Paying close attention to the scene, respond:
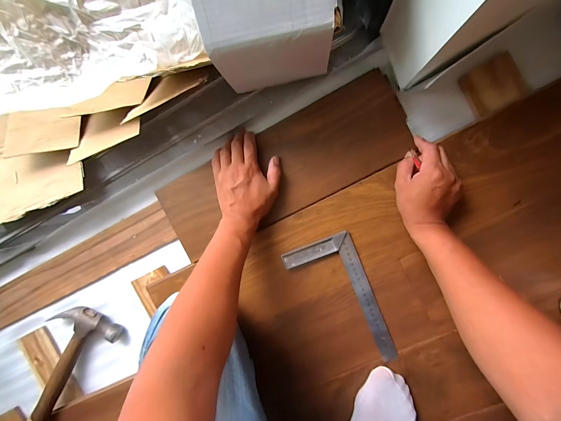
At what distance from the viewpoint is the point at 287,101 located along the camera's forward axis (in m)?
0.464

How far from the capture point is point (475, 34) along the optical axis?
47.0cm

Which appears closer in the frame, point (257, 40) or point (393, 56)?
point (257, 40)

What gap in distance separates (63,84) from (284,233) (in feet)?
1.532

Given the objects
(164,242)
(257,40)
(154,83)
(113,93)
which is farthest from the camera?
(164,242)

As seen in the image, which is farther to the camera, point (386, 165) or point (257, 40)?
point (386, 165)

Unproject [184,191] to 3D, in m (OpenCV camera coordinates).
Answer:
(-0.180, -0.035, 0.498)

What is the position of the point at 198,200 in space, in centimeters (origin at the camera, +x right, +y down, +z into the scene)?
(-15.5, -1.9, 50.1)

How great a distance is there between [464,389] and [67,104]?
33.61 inches

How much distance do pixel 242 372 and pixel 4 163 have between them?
57.8 cm

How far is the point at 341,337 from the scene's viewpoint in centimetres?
48.8

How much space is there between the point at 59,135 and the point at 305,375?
0.626 meters

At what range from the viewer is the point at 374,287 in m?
0.471

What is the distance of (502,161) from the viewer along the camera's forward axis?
0.428m

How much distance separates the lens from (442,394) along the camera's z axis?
47.7 centimetres

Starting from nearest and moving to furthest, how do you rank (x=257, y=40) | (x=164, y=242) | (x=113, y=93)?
(x=257, y=40) < (x=113, y=93) < (x=164, y=242)

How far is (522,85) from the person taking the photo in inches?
16.76

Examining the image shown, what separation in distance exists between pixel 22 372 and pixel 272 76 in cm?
82.0

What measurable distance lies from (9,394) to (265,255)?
2.332 ft

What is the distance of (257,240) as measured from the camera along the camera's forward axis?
0.483 metres

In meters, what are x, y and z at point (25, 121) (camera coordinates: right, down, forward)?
(-0.453, -0.159, 0.474)

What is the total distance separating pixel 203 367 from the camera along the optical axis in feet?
0.893

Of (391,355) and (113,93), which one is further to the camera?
(391,355)
